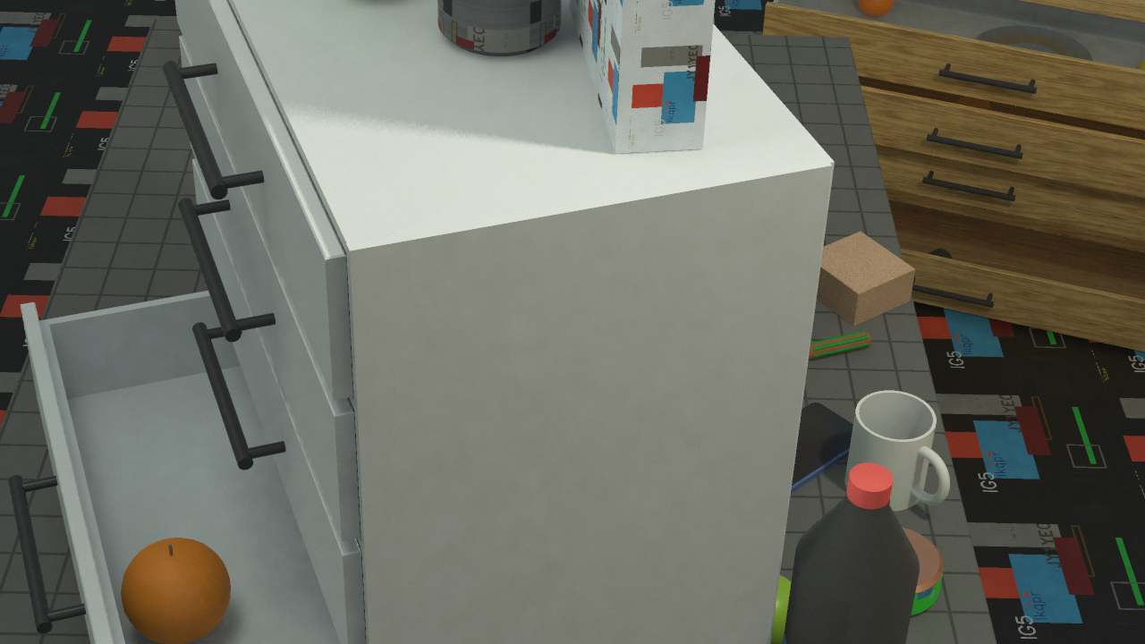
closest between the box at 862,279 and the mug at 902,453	the mug
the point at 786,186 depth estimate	1.1 meters
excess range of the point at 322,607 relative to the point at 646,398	0.3 meters
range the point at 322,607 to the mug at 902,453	0.6 meters
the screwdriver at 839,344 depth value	1.9 meters
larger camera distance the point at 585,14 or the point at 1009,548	the point at 1009,548
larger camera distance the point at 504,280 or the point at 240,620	the point at 240,620
